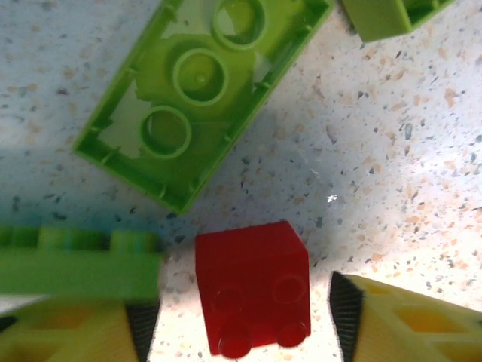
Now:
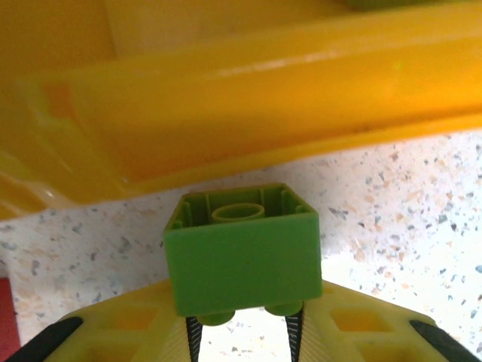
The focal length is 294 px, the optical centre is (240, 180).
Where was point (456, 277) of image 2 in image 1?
out of view
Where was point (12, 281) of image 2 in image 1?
out of view
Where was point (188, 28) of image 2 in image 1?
out of view
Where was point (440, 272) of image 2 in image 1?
out of view
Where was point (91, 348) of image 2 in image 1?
on the gripper
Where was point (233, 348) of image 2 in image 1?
out of view
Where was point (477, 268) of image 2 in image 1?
out of view
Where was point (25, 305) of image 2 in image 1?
out of view
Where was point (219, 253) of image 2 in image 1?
out of view
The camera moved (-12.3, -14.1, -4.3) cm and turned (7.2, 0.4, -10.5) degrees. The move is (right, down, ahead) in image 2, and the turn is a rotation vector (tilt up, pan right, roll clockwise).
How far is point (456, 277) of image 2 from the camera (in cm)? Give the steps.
In image 1: out of view, so can't triangulate
Estimated depth ~ 10.4 cm
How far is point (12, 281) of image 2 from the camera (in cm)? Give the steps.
In image 1: out of view, so can't triangulate
Estimated depth ~ 8.8 cm
